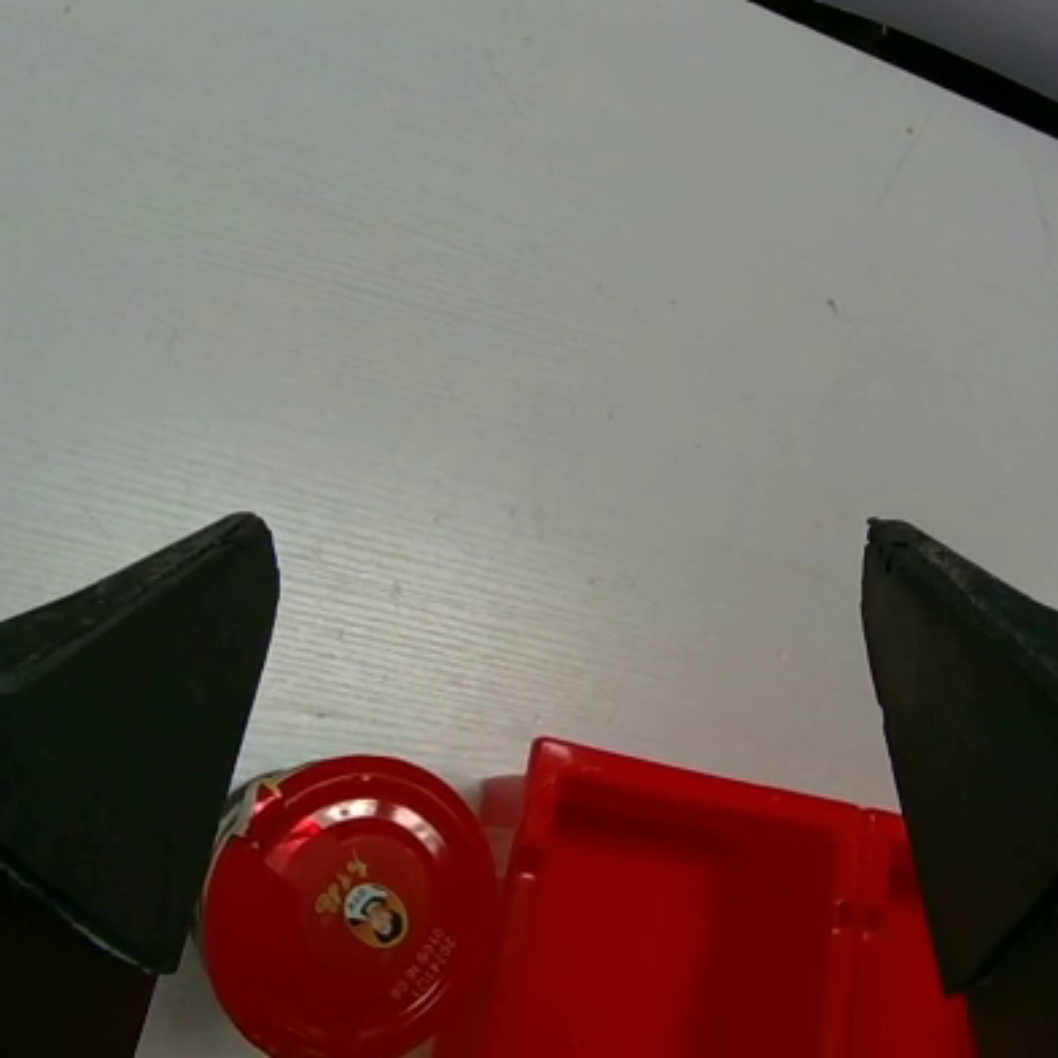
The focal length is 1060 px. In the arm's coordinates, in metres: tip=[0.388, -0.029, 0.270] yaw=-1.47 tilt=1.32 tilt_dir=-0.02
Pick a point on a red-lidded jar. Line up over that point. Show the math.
Red-lidded jar: pixel (345, 911)
Where the gripper would land: (282, 737)
Error right in the image ≈ 0.000 m
Error up in the image ≈ -0.051 m
Image right, in the arm's axes = (cos(yaw), sin(yaw)) = (cos(-1.47), sin(-1.47)) = (0.101, -0.995)
Image up, in the arm's axes = (-sin(yaw), cos(yaw)) = (0.995, 0.101)
Move = error right × image right + error up × image up = 0.000 × (0.101, -0.995) + (-0.051) × (0.995, 0.101) = (-0.051, -0.005) m
Target = tip + move = (0.388, -0.029) + (-0.051, -0.005) = (0.337, -0.034) m
Distance to move = √((-0.051)² + (-0.005)²) = 0.051 m
Lined up to begin with (within 0.02 m)? 0.051 ≥ 0.02, so no
